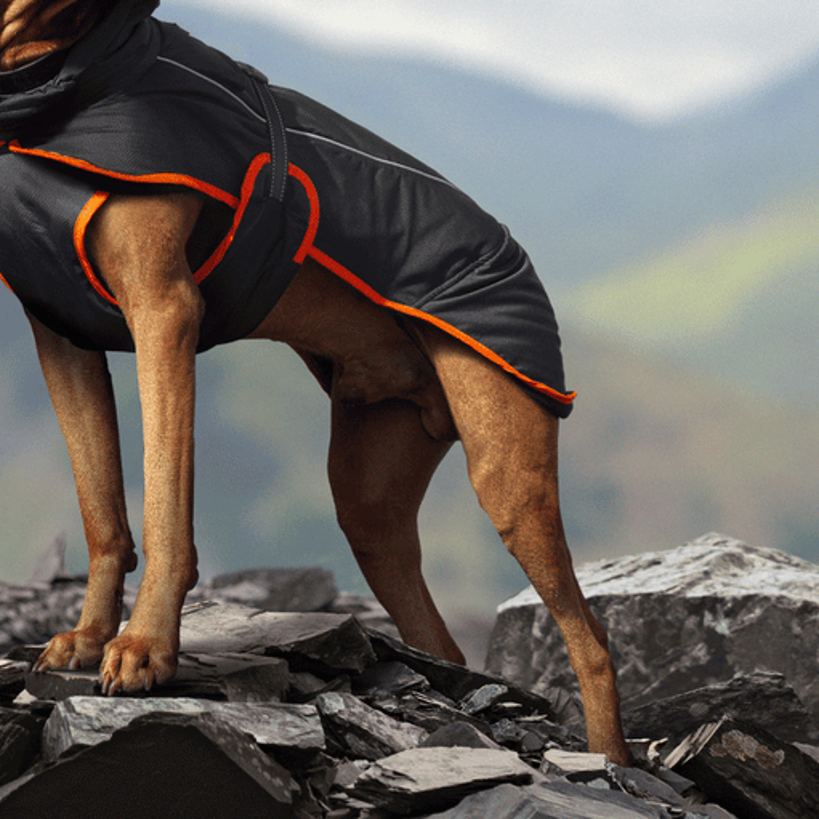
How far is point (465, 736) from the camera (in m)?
3.906
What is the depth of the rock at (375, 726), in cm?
392.8
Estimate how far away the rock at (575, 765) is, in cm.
392.2
